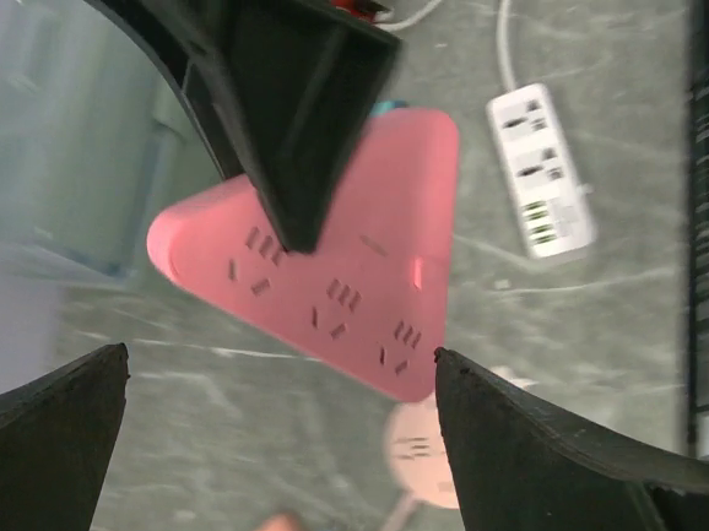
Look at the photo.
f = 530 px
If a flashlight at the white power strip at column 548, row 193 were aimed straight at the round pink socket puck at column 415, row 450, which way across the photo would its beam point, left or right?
left
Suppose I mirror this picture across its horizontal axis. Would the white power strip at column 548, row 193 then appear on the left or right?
right
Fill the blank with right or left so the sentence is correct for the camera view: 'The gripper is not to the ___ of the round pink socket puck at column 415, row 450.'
right
